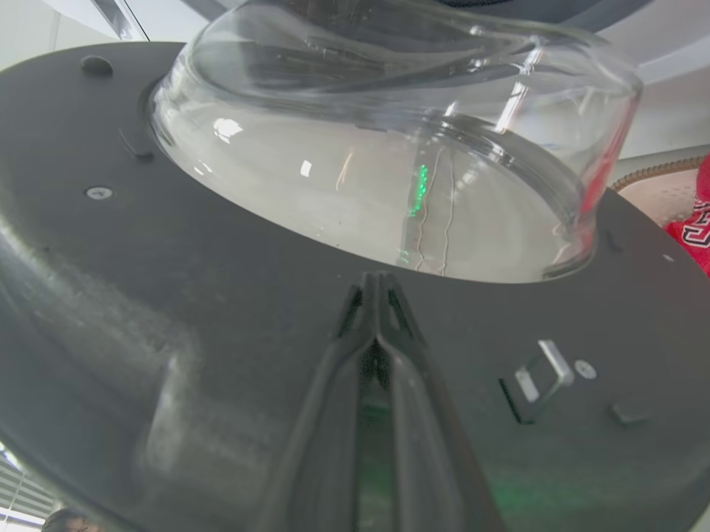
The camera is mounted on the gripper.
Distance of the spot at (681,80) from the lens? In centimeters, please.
Maybe 29.2 cm.
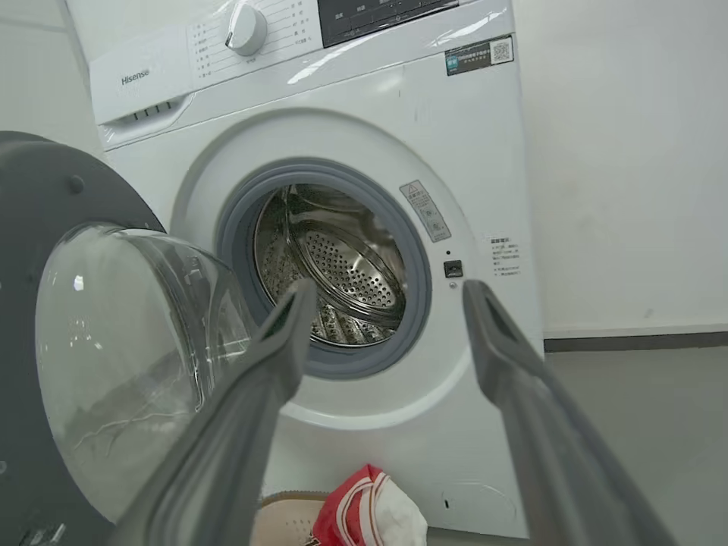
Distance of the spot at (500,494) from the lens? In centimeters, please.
Maybe 55.6 cm.
